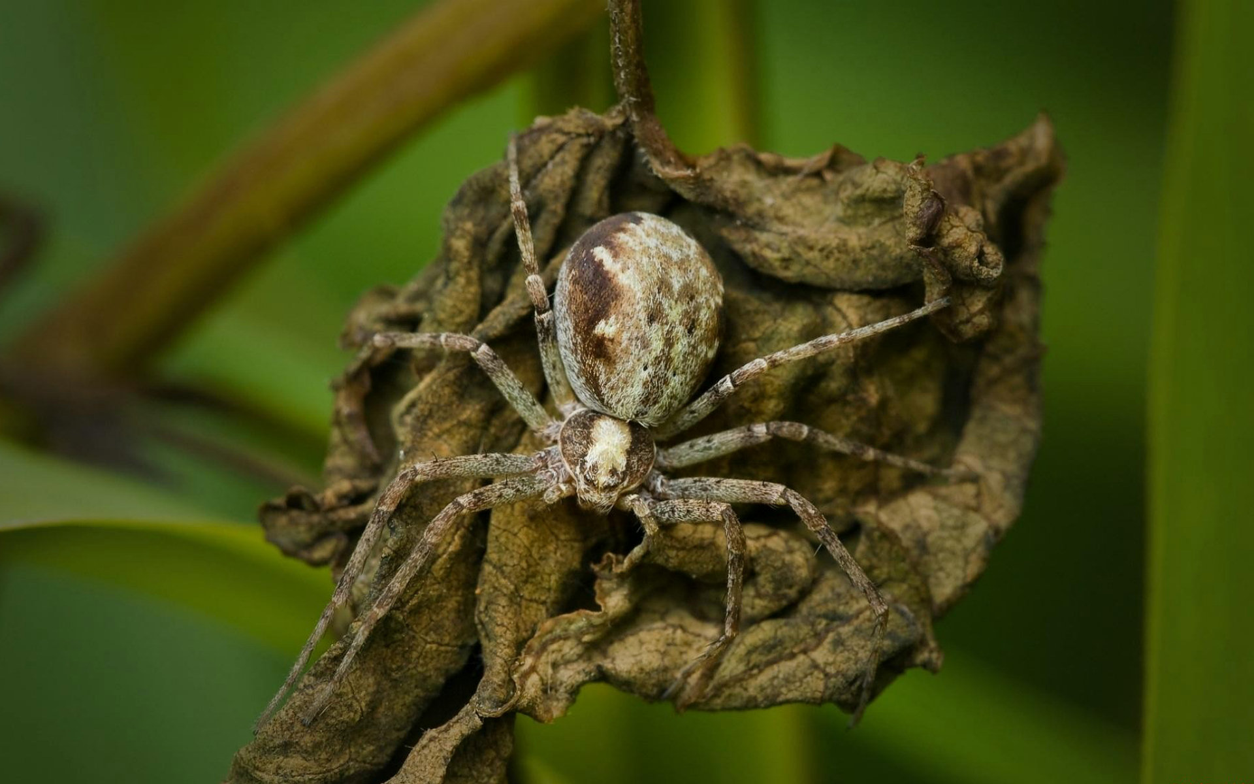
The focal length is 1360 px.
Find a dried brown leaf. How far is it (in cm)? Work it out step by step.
Location: (671, 580)
Edges: (232, 768), (1060, 172)
Span in the image = √((1060 - 232)² + (768 - 172)²) = 1020 px
True span ≈ 2.1 cm
Depth = focal length × true span / span in the image = 1360 × 2.1 / 1020 = 2.8 cm
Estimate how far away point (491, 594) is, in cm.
2.6
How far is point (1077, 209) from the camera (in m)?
0.034
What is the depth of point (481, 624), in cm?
2.6
